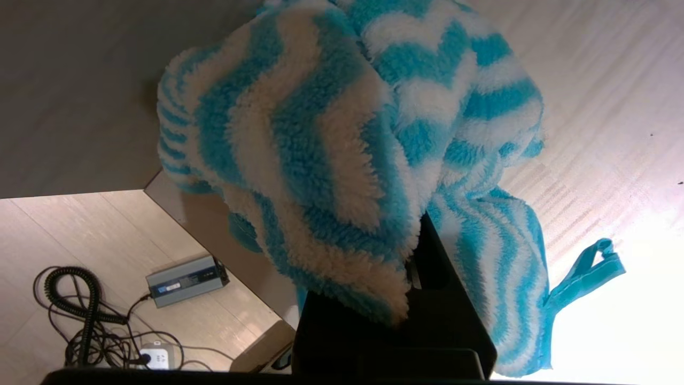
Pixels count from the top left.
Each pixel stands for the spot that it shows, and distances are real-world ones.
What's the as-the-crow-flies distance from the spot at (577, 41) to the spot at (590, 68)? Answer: The spot at (590, 68) lies at a distance from the spot at (577, 41) of about 20 millimeters.
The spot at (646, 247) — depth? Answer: The spot at (646, 247) sits 239 millimeters from the camera.
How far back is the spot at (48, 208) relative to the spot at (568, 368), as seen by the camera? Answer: Seen from the camera, the spot at (48, 208) lies further off than the spot at (568, 368) by about 734 millimeters.
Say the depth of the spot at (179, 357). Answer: From where the picture was taken, the spot at (179, 357) is about 1023 millimeters away.
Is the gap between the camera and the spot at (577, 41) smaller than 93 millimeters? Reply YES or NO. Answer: NO
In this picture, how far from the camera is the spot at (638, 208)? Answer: The z-distance from the camera to the spot at (638, 208) is 237 millimeters.
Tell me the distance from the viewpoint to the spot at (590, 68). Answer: Measured from the camera, the spot at (590, 68) is 229 millimeters away.
